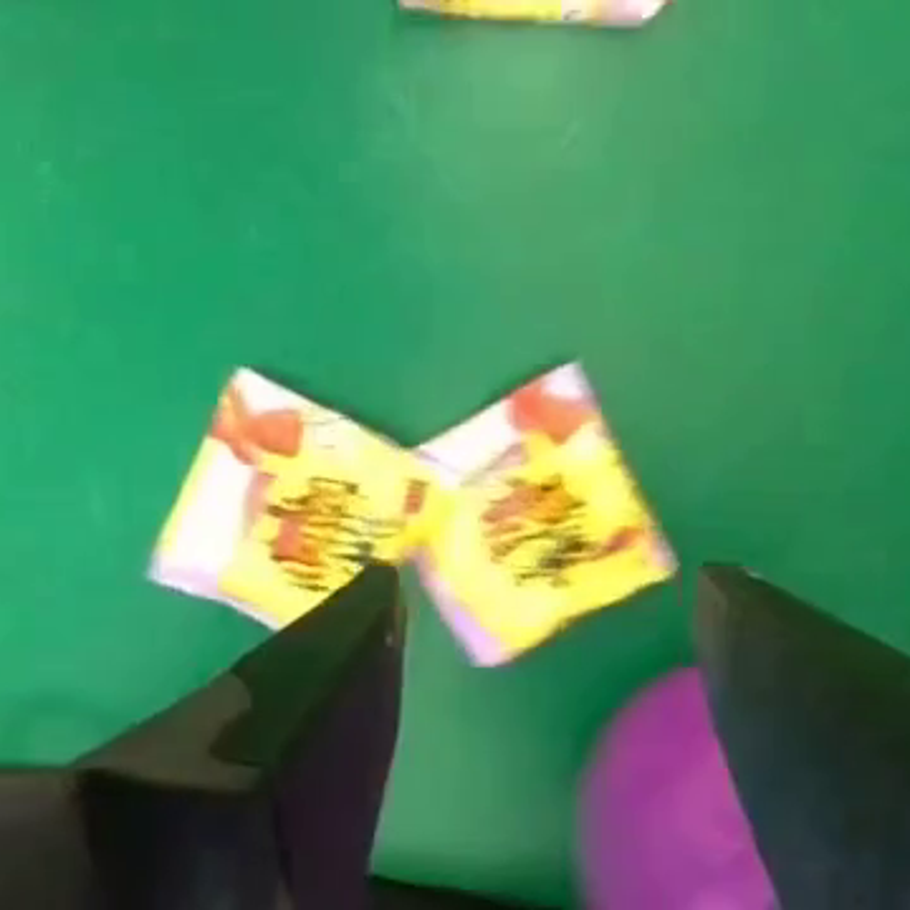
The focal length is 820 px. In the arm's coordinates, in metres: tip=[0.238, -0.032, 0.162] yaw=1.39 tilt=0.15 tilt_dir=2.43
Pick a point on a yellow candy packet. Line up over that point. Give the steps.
Yellow candy packet: at (544, 547)
Going straight down, the gripper lands at: (480, 409)
Error right in the image ≈ 0.021 m
Error up in the image ≈ -0.049 m
Image right, in the arm's axes = (cos(yaw), sin(yaw)) = (cos(1.39), sin(1.39)) = (0.180, 0.984)
Image up, in the arm's axes = (-sin(yaw), cos(yaw)) = (-0.984, 0.180)
Move = error right × image right + error up × image up = 0.021 × (0.180, 0.984) + (-0.049) × (-0.984, 0.180) = (0.052, 0.012) m
Goal = tip + move = (0.238, -0.032) + (0.052, 0.012) = (0.290, -0.020) m
Length of the move = √(0.052² + 0.012²) = 0.053 m
Lined up before moving (within 0.02 m)? 0.053 ≥ 0.02, so no
